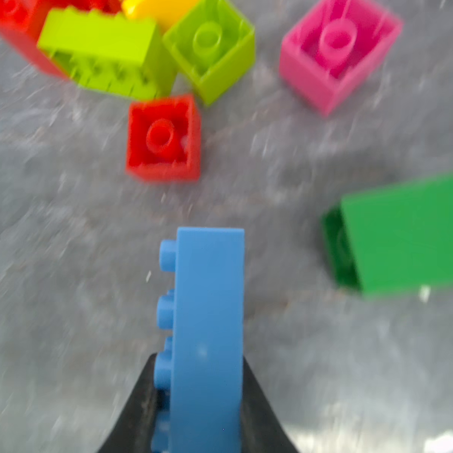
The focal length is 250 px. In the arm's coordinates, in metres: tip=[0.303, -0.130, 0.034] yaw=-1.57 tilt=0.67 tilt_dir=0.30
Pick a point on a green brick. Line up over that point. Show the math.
Green brick: pixel (417, 235)
Going straight down, the gripper lands at: (207, 347)
Gap right in the picture ≈ 0.077 m
Gap up in the picture ≈ 0.046 m
Picture right, in the arm's axes = (cos(yaw), sin(yaw)) = (cos(-1.57), sin(-1.57)) = (0.001, -1.000)
Picture up, in the arm's axes = (-sin(yaw), cos(yaw)) = (1.000, 0.001)
Move = gap right * picture right + gap up * picture up = 0.077 * (0.001, -1.000) + 0.046 * (1.000, 0.001) = (0.046, -0.077) m
New position = tip + move = (0.303, -0.130) + (0.046, -0.077) = (0.349, -0.207) m
Distance to move = sqrt(0.046^2 + (-0.077)^2) = 0.090 m
Lined up to begin with (within 0.02 m)? 0.090 >= 0.02, so no
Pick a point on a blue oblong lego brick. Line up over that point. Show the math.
Blue oblong lego brick: pixel (207, 313)
Going straight down, the gripper lands at: (207, 347)
Gap right in the picture ≈ 0.011 m
Gap up in the picture ≈ 0.024 m
Picture right, in the arm's axes = (cos(yaw), sin(yaw)) = (cos(-1.57), sin(-1.57)) = (0.001, -1.000)
Picture up, in the arm's axes = (-sin(yaw), cos(yaw)) = (1.000, 0.001)
Move = gap right * picture right + gap up * picture up = 0.011 * (0.001, -1.000) + 0.024 * (1.000, 0.001) = (0.024, -0.011) m
New position = tip + move = (0.303, -0.130) + (0.024, -0.011) = (0.327, -0.141) m
Distance to move = sqrt(0.024^2 + (-0.011)^2) = 0.026 m
Lined up to begin with (within 0.02 m)? 0.026 >= 0.02, so no
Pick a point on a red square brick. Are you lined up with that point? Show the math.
Red square brick: pixel (163, 137)
Going straight down, the gripper lands at: (207, 347)
Gap right in the picture ≈ -0.016 m
Gap up in the picture ≈ 0.094 m
Picture right, in the arm's axes = (cos(yaw), sin(yaw)) = (cos(-1.57), sin(-1.57)) = (0.001, -1.000)
Picture up, in the arm's axes = (-sin(yaw), cos(yaw)) = (1.000, 0.001)
Move = gap right * picture right + gap up * picture up = -0.016 * (0.001, -1.000) + 0.094 * (1.000, 0.001) = (0.094, 0.016) m
New position = tip + move = (0.303, -0.130) + (0.094, 0.016) = (0.397, -0.114) m
Distance to move = sqrt(0.094^2 + 0.016^2) = 0.095 m
Lined up (within 0.02 m)? 0.095 >= 0.02, so no
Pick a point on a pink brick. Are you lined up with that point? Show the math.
Pink brick: pixel (338, 51)
Going straight down, the gripper lands at: (207, 347)
Gap right in the picture ≈ 0.063 m
Gap up in the picture ≈ 0.122 m
Picture right, in the arm's axes = (cos(yaw), sin(yaw)) = (cos(-1.57), sin(-1.57)) = (0.001, -1.000)
Picture up, in the arm's axes = (-sin(yaw), cos(yaw)) = (1.000, 0.001)
Move = gap right * picture right + gap up * picture up = 0.063 * (0.001, -1.000) + 0.122 * (1.000, 0.001) = (0.122, -0.063) m
New position = tip + move = (0.303, -0.130) + (0.122, -0.063) = (0.425, -0.193) m
Distance to move = sqrt(0.122^2 + (-0.063)^2) = 0.137 m
Lined up (within 0.02 m)? 0.137 >= 0.02, so no
